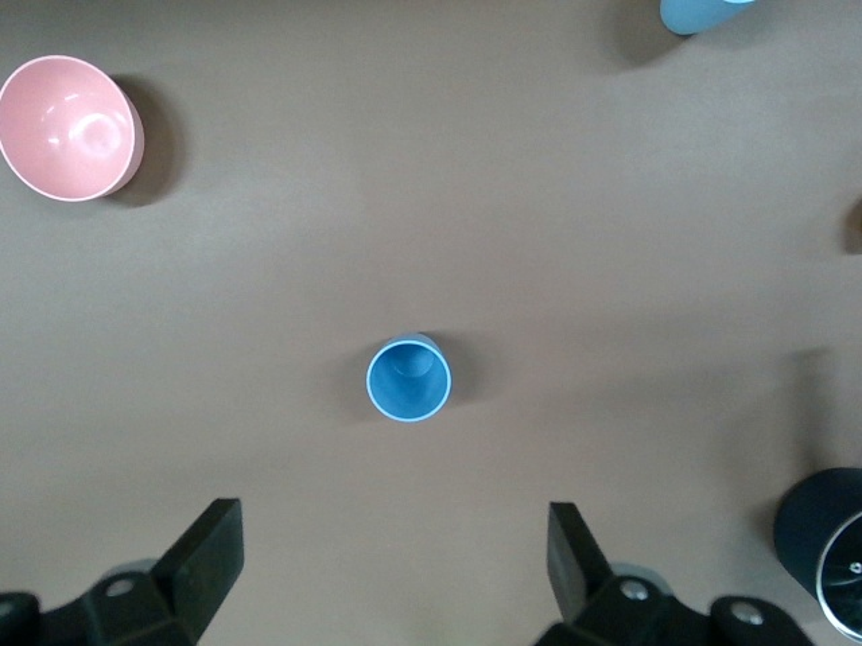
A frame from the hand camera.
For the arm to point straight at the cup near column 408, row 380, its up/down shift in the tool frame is 5.0 cm down.
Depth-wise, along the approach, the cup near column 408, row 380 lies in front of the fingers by 41.4 cm.
